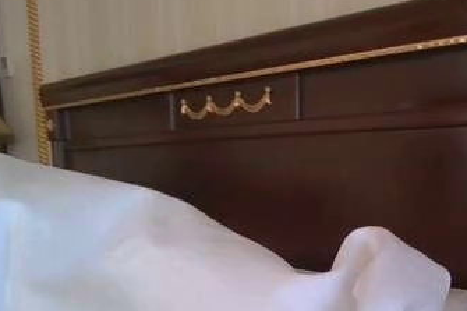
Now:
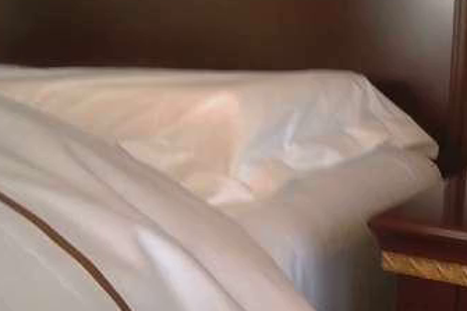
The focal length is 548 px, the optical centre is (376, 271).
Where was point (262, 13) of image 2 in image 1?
[387, 226]
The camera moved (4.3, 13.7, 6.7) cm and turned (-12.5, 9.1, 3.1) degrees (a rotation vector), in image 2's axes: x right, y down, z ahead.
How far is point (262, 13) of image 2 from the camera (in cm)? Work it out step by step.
In image 1: (387, 226)
Lens distortion: small
Corrected for the turn = (387, 226) rotated by (12.5, -9.1, -3.1) degrees = (292, 102)
Parallax in y = 102 - 13 = 89 px
Pixels from centre = 102 - 271 = -169 px
Depth = (focal length * move down - pixels from centre * move ahead) / parallax = (548 * 13.7 - (-169) * 6.7) / 89 = (7507.6 - (-1132.3)) / 89 = 8639.9 / 89 = 97.1 cm
